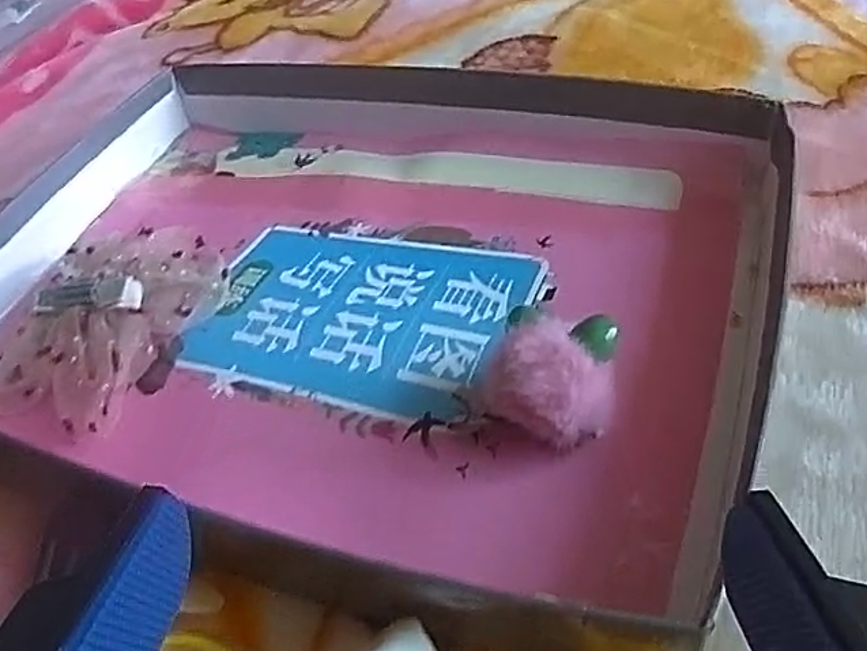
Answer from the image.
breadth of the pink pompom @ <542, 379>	3.7 centimeters
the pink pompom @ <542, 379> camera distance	22.5 centimeters
